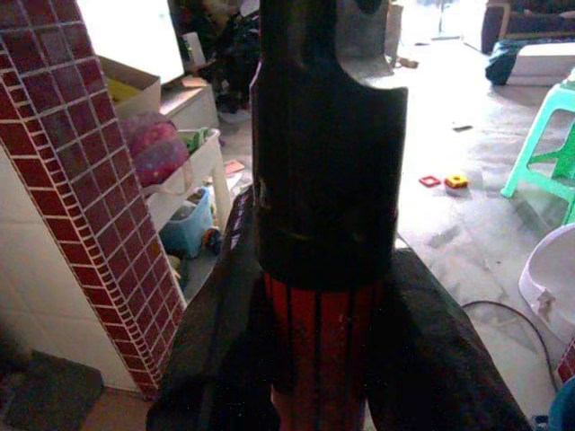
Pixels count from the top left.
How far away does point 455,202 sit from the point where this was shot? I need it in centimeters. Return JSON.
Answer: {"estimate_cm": 129.9}
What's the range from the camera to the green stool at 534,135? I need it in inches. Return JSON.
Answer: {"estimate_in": 45.7}
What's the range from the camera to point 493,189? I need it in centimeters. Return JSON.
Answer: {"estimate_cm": 133.4}
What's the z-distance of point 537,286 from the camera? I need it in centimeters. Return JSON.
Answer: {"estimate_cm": 87.1}
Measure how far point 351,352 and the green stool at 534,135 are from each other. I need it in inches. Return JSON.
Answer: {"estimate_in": 53.9}
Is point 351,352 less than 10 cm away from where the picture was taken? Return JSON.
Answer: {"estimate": true}
